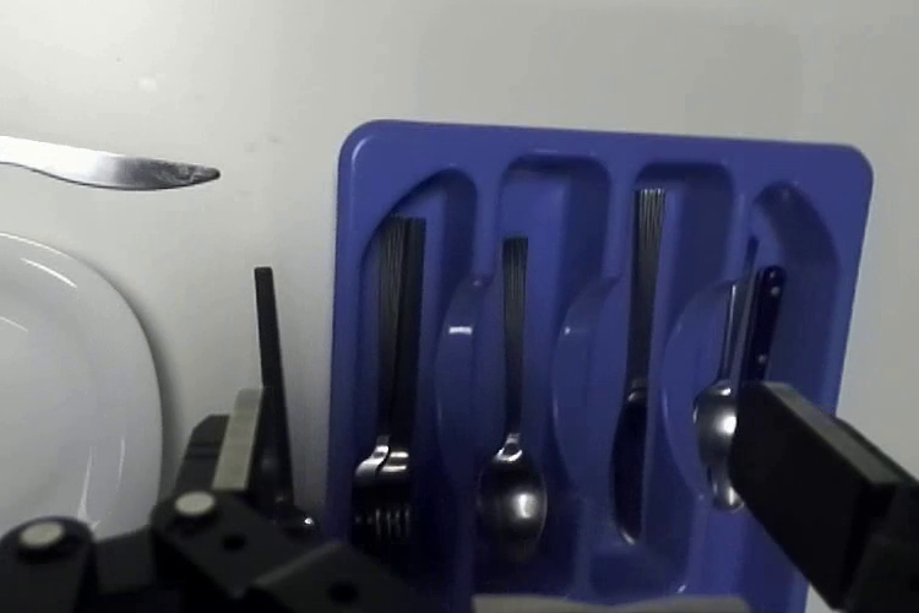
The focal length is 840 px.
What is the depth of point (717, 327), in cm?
46.8
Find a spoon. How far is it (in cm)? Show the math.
Location: (512, 494)
Edge pixels: (512, 238), (512, 560)
Size in pixels = 560 - 238 = 322 px
Real size ≈ 17.7 cm
Distance = focal length × real size / size in pixels = 840 × 17.7 / 322 = 46.2 cm
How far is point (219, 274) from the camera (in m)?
0.431
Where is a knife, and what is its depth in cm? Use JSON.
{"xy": [87, 167], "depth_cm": 41.1}
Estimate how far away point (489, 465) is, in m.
0.465
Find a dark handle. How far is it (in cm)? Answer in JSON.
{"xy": [773, 277], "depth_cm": 46.7}
